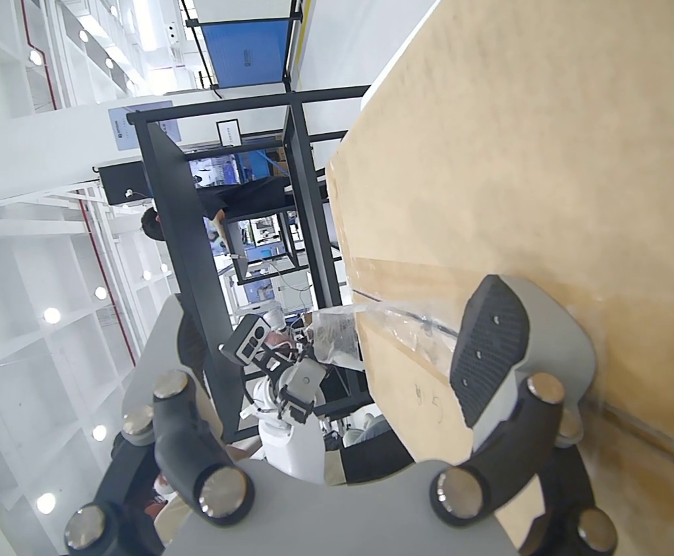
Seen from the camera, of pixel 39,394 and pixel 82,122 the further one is pixel 39,394.
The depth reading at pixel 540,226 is 0.3 feet.
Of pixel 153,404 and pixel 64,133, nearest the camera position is pixel 153,404.
